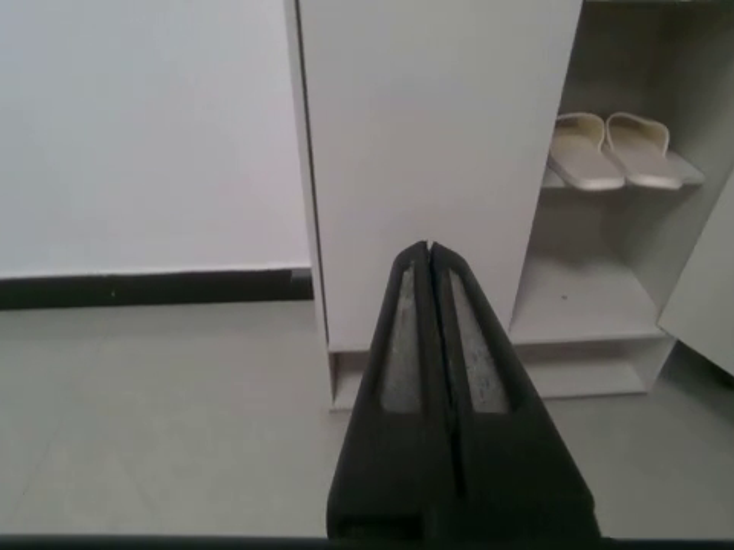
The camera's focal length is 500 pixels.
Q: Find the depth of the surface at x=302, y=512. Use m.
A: 0.614 m
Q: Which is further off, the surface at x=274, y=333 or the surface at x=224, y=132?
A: The surface at x=274, y=333
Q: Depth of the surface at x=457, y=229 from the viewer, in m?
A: 0.526 m
